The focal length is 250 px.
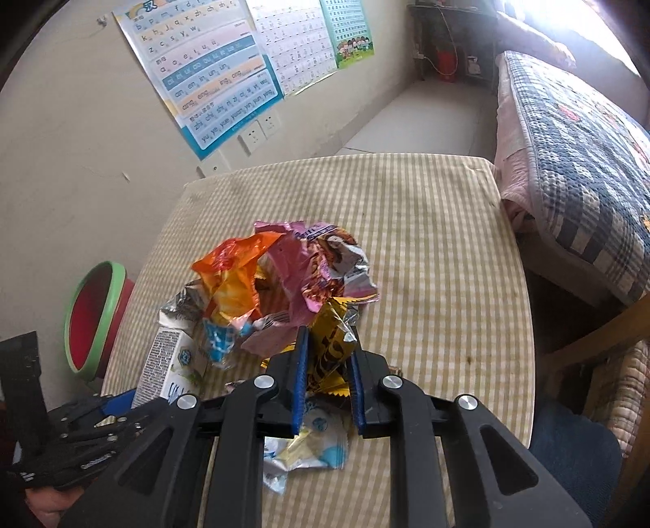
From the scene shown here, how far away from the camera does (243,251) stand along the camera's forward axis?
211 millimetres

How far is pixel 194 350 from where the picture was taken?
210 millimetres

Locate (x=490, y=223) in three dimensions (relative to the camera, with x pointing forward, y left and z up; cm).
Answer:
(23.6, -18.9, 5.7)

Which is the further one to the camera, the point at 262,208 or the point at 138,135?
the point at 138,135

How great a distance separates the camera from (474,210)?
0.250m

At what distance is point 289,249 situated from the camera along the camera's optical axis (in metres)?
0.212

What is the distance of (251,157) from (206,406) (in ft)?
2.774

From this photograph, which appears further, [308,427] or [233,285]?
[233,285]

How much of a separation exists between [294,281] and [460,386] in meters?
0.165

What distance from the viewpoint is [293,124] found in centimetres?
83.3

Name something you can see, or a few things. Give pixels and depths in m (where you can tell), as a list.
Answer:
- plaid quilt [576,162]
- pink wrapper [308,264]: 0.200 m
- orange snack bag [235,276]: 0.193 m
- blue-white wrapper [313,446]: 0.158 m
- yellow crumpled wrapper [331,345]: 0.098 m

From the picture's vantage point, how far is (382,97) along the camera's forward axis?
123.6 cm

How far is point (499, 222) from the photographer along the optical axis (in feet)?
0.764

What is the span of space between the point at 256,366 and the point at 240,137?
0.731m

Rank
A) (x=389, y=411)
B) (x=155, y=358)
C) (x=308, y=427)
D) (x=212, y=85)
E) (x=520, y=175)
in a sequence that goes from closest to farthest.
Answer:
(x=389, y=411), (x=308, y=427), (x=155, y=358), (x=520, y=175), (x=212, y=85)

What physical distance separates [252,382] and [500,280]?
23.7 centimetres

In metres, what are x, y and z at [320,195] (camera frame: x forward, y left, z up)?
(0.313, 0.006, 0.102)

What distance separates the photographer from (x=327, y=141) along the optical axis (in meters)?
1.036
